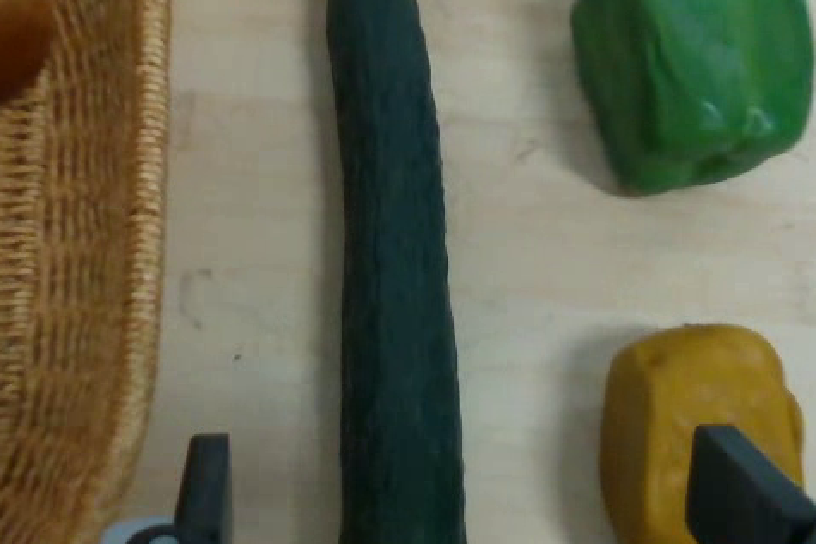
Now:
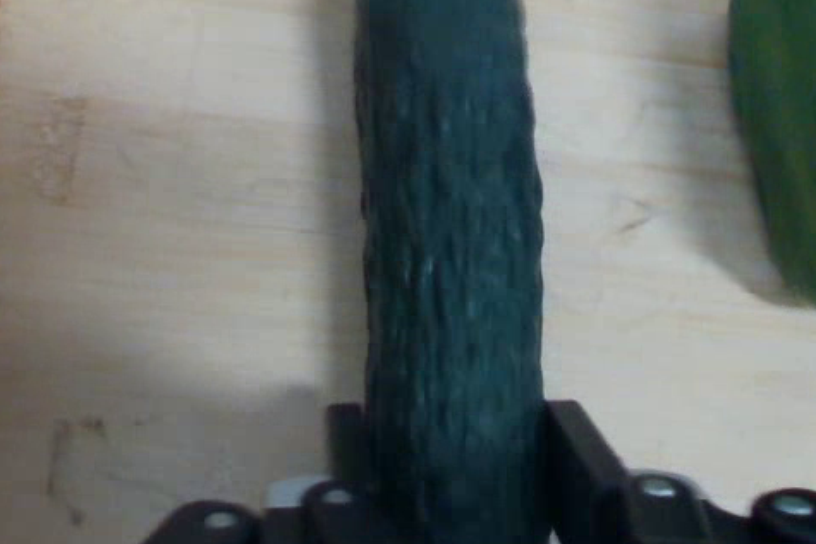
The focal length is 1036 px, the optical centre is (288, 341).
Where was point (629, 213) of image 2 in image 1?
[522, 147]
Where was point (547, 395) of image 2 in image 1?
[477, 252]
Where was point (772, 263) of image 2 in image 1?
[611, 173]
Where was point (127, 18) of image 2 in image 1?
[216, 47]
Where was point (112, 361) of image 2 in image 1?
[214, 237]
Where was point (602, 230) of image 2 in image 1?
[505, 157]
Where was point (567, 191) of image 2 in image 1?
[483, 135]
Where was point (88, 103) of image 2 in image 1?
[195, 94]
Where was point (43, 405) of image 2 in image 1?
[175, 262]
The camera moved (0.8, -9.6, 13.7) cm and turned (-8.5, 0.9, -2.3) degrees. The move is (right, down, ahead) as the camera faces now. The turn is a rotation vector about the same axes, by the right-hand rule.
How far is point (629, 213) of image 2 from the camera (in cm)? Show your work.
Same point in image 1: (522, 147)
Lens distortion: small
Without the rotation = (522, 147) rotated by (8.5, -0.9, 2.3) degrees = (525, -7)
Parallax in y = -7 - 213 = -220 px
Pixels from centre = -7 - 341 = -348 px
Depth = (focal length · move down - pixels from centre · move ahead) / parallax = (1036 · (-9.6) - (-348) · 13.7) / (-220) = (-9945.6 - (-4767.6)) / (-220) = -5178 / (-220) = 23.5 cm
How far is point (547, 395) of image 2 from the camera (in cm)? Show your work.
Same point in image 1: (477, 252)
Lens distortion: small
Without the rotation = (477, 252) rotated by (8.5, -0.9, 2.3) degrees = (471, 102)
Parallax in y = 102 - 395 = -293 px
Pixels from centre = 102 - 341 = -239 px
Depth = (focal length · move down - pixels from centre · move ahead) / parallax = (1036 · (-9.6) - (-239) · 13.7) / (-293) = (-9945.6 - (-3274.3)) / (-293) = -6671.3 / (-293) = 22.8 cm
